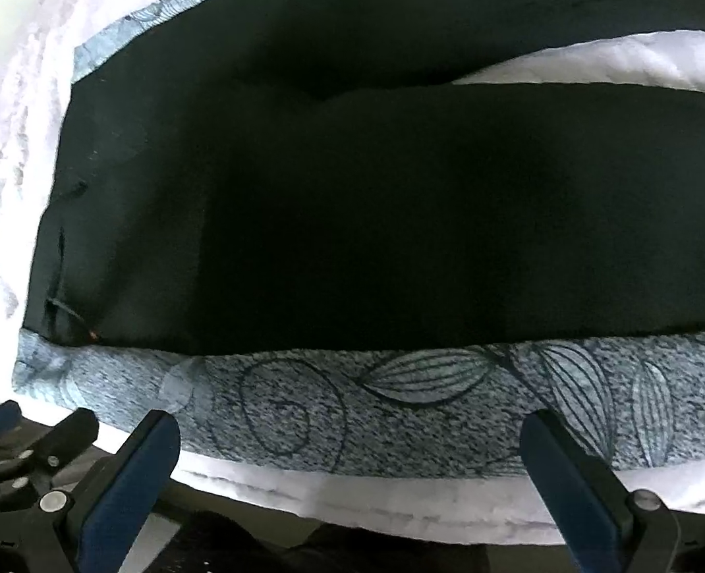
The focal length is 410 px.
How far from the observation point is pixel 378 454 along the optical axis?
0.15 meters

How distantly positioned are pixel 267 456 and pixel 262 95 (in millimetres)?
164

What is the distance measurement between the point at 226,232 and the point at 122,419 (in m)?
0.13

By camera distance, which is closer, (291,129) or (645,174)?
(645,174)

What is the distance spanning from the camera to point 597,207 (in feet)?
0.41

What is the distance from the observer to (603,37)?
151 millimetres

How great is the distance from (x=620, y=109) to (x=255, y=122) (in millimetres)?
159

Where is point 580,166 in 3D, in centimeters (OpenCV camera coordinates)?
(8.4, -4.5, 12.8)

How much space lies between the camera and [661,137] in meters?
0.12

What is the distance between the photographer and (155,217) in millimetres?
215

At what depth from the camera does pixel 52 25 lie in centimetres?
40.0

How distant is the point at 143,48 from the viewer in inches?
10.70

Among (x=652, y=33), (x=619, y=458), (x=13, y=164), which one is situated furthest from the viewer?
(x=13, y=164)

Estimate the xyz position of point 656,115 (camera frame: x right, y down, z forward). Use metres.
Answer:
(0.127, -0.072, 0.123)

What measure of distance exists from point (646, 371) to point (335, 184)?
0.14 meters

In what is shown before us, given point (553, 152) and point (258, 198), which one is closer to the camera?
point (553, 152)

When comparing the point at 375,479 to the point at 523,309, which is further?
the point at 375,479

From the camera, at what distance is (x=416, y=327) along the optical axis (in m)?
0.14

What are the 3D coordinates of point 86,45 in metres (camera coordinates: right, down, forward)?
(-0.274, -0.253, 0.298)

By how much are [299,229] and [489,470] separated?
0.12 m

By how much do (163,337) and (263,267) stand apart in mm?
73

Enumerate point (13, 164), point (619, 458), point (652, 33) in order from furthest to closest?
1. point (13, 164)
2. point (652, 33)
3. point (619, 458)

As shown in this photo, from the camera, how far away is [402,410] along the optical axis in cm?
14.5
